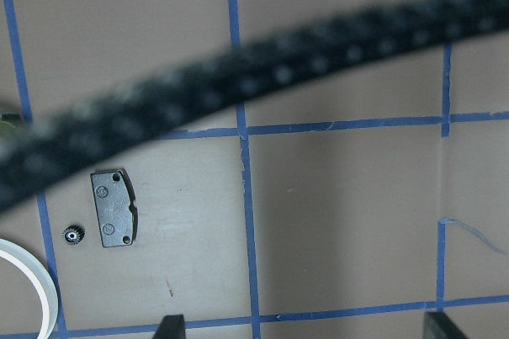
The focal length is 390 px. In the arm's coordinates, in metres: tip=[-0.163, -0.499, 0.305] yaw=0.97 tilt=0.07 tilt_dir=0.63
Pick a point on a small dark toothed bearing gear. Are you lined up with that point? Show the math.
Small dark toothed bearing gear: pixel (73, 234)
Spot straight below the gripper: (267, 194)
Error right in the picture ~ -0.229 m
Error up in the picture ~ -0.038 m
Picture right, in the arm's axes = (cos(yaw), sin(yaw)) = (cos(0.97), sin(0.97)) = (0.565, 0.825)
Picture up, in the arm's axes = (-sin(yaw), cos(yaw)) = (-0.825, 0.565)
Move = error right * picture right + error up * picture up = -0.229 * (0.565, 0.825) + (-0.038) * (-0.825, 0.565) = (-0.098, -0.210) m
Goal = tip + move = (-0.163, -0.499) + (-0.098, -0.210) = (-0.261, -0.709) m
Length of the move = sqrt((-0.098)**2 + (-0.210)**2) = 0.232 m
Lined up (within 0.02 m)? 0.232 >= 0.02, so no
